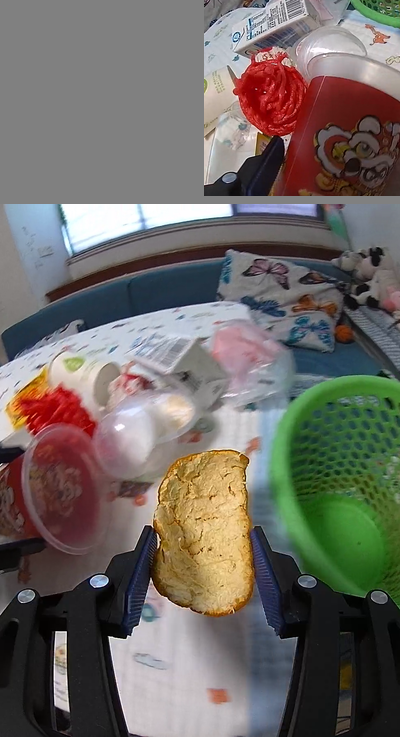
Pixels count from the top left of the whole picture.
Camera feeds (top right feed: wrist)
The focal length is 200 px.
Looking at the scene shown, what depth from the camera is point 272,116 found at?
0.137 meters

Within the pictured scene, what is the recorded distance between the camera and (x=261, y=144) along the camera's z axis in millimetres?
166

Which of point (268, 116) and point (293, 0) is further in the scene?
point (293, 0)

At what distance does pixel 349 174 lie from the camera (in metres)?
0.086

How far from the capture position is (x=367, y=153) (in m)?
0.088

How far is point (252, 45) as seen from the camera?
0.231 metres

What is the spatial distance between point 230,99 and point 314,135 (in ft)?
0.494

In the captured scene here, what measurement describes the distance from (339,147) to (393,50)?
0.534ft

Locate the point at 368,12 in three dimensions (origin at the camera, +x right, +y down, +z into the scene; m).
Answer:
(0.091, -0.121, 0.253)

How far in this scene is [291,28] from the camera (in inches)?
8.45

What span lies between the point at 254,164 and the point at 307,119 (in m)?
0.036

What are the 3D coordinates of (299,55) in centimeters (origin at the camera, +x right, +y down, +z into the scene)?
(-0.3, -4.0, 18.4)

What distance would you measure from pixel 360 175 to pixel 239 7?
1.177 m

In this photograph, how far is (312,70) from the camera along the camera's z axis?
116 millimetres

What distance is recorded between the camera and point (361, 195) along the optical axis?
8.6 cm

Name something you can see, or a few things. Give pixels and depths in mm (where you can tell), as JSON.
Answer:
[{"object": "red cup", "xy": [344, 157], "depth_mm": 88}, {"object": "clear dome lid", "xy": [331, 44]}, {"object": "milk carton", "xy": [273, 24], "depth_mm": 215}]

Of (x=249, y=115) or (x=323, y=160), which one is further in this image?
(x=249, y=115)

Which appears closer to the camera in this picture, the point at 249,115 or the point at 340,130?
the point at 340,130
